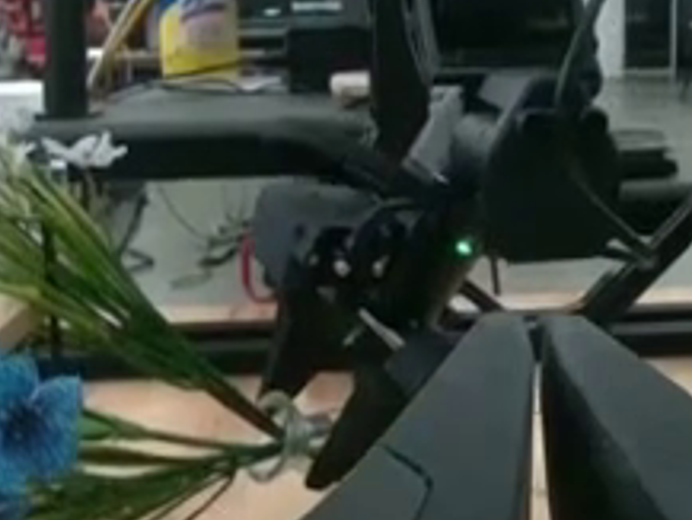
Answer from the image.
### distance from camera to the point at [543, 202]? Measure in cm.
41.0cm.

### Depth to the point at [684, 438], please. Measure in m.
0.074m.

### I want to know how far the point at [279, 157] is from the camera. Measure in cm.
105.4cm.

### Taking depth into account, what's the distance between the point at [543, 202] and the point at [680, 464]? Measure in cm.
34.6cm.

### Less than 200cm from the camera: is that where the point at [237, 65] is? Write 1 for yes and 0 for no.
1

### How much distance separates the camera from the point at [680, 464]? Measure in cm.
7.1cm.

